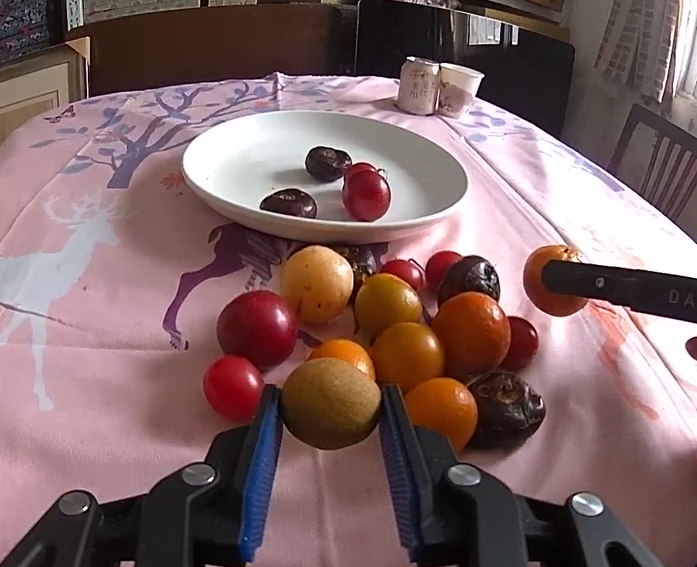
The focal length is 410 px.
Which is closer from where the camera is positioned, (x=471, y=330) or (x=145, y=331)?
(x=471, y=330)

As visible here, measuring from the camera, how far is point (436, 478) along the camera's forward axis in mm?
75

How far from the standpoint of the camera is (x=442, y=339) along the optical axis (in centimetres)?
20.6

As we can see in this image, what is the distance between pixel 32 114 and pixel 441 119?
1194 mm

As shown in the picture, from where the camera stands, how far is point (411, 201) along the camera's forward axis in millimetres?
364

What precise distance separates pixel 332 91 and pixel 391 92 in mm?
116

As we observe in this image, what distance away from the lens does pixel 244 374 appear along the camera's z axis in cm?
17.9

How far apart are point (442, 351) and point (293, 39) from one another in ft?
4.231

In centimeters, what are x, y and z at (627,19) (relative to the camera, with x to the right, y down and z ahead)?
(109.5, -102.9, 107.3)

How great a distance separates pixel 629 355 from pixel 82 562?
310 millimetres

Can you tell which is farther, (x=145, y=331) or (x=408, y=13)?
(x=408, y=13)

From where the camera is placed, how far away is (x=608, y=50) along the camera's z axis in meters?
1.221

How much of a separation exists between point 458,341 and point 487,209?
22.6cm

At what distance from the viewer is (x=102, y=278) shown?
0.249 m

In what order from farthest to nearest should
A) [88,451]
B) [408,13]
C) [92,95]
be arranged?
[408,13], [92,95], [88,451]

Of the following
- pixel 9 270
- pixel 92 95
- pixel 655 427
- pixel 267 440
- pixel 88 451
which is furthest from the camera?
pixel 92 95

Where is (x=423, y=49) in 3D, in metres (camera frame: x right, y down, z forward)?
(0.261, -0.794, 1.226)

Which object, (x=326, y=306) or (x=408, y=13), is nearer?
(x=326, y=306)

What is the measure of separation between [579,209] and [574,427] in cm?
31.7

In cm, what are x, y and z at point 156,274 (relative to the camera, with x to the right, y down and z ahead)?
(-13.1, -0.7, 26.0)

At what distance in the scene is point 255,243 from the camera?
11.74 inches

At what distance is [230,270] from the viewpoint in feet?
0.896

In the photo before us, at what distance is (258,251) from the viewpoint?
292mm
